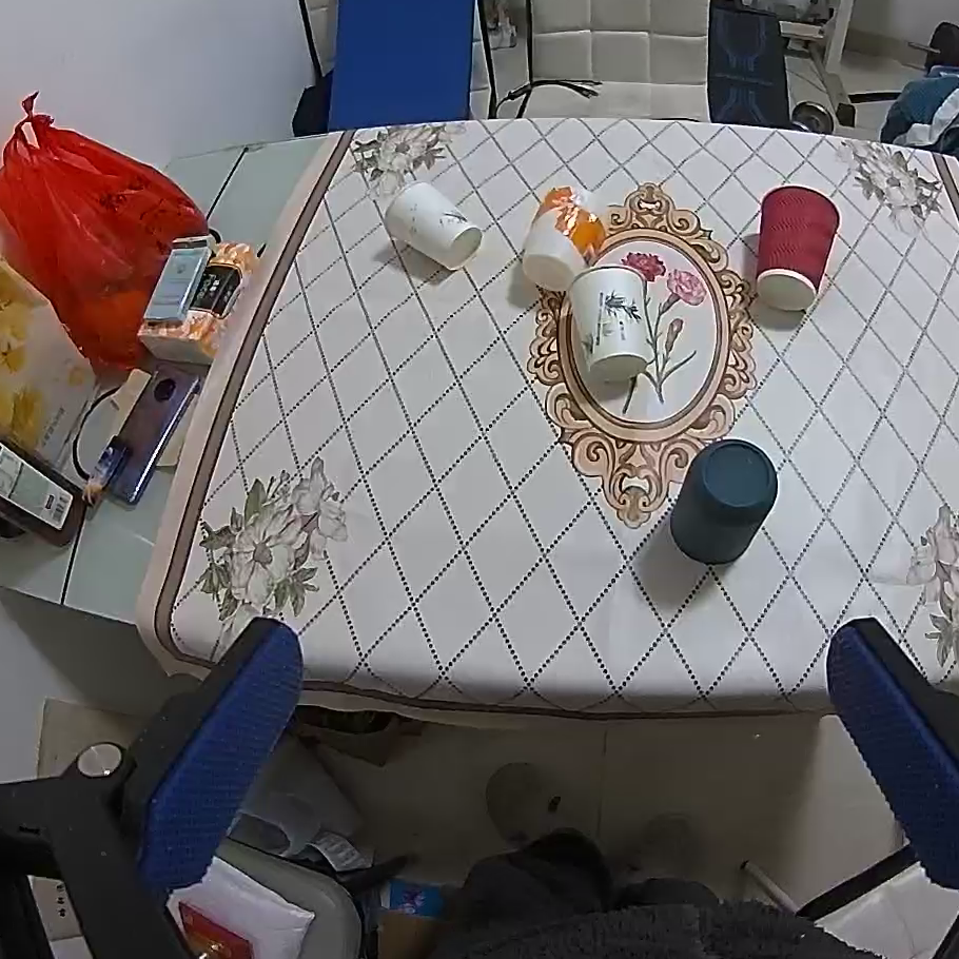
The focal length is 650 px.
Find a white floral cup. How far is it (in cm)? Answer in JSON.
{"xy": [610, 324], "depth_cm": 55.4}
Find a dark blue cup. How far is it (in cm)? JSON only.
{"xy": [724, 501], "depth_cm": 42.4}
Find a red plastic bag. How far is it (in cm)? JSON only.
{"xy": [82, 223], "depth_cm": 54.3}
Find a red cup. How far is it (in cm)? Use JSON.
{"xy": [793, 243], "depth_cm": 58.1}
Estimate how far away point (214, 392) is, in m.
0.611
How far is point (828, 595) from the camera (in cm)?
49.0
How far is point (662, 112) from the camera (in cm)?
125.8
